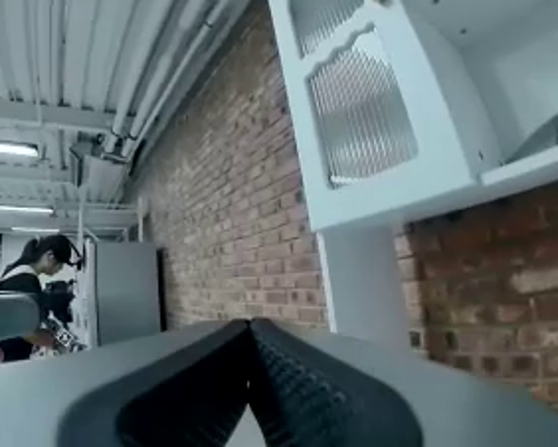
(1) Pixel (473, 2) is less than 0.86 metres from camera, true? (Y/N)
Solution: Y
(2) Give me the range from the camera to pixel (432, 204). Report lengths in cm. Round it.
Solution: ~45 centimetres
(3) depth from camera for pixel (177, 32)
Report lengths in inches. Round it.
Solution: ~54 inches
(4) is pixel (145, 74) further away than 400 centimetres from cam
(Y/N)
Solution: N
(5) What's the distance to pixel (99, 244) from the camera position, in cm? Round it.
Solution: ~203 centimetres
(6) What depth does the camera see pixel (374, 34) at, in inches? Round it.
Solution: ~17 inches
